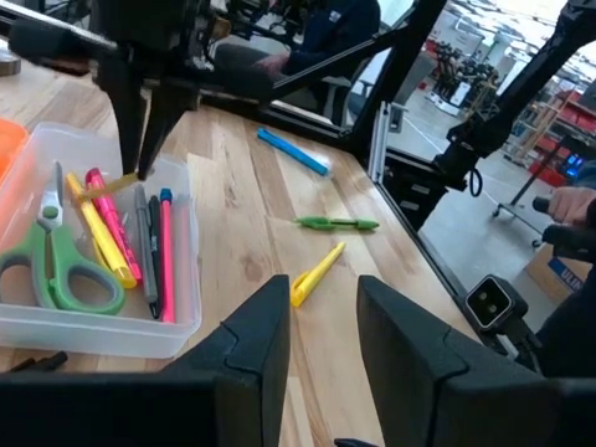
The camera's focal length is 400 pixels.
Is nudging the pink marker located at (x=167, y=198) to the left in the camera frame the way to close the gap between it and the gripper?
no

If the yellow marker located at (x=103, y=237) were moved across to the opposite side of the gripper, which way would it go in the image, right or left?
right

